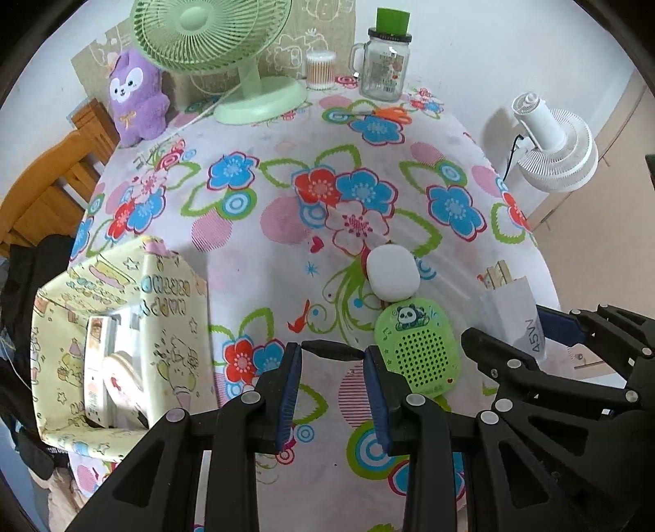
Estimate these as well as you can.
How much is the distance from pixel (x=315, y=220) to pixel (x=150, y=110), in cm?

Close to 41.1cm.

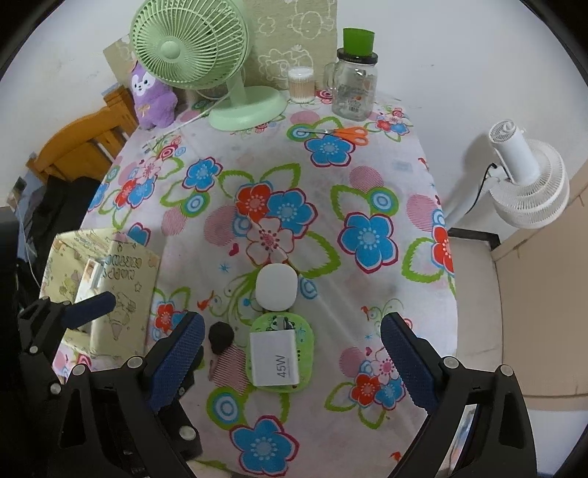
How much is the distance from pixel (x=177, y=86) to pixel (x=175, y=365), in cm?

Close to 42.8cm.

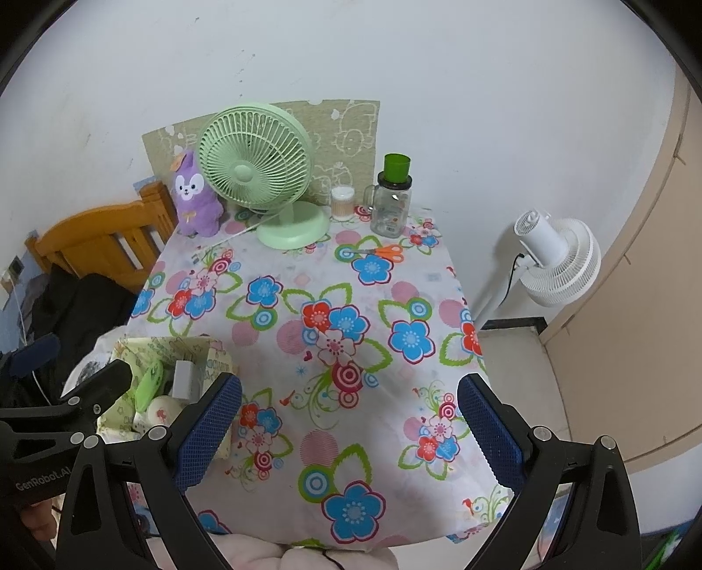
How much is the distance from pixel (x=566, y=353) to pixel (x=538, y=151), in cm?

Close to 104.4cm.

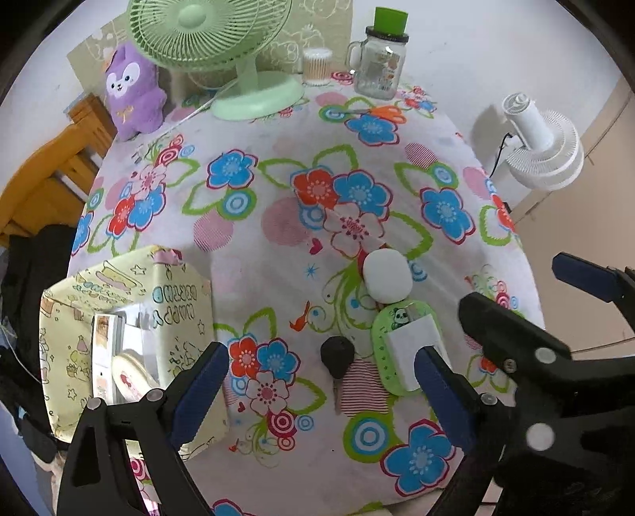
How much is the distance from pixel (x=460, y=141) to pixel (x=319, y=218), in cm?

Close to 30.7cm.

